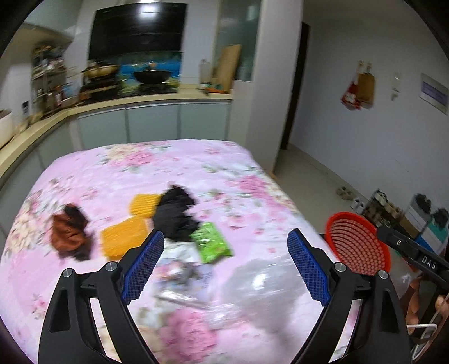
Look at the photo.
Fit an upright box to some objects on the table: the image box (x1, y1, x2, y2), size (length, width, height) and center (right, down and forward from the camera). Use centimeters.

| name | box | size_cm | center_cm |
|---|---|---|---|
| black cloth | [153, 186, 199, 241] | [6.1, 5.7, 5.4] | [-6.5, 5.3, 23.6] |

